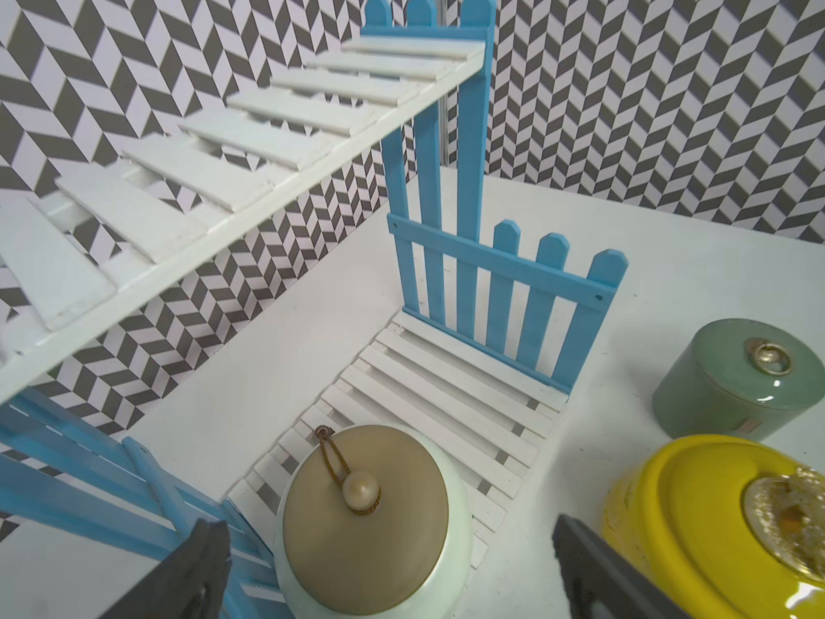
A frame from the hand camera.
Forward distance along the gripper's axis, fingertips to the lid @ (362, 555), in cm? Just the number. 5.9
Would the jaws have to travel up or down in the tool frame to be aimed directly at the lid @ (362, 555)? down
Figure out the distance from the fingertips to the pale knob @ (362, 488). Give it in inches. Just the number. 4.6
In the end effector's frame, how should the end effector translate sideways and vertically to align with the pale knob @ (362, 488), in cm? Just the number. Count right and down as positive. (-0.5, 8.3)
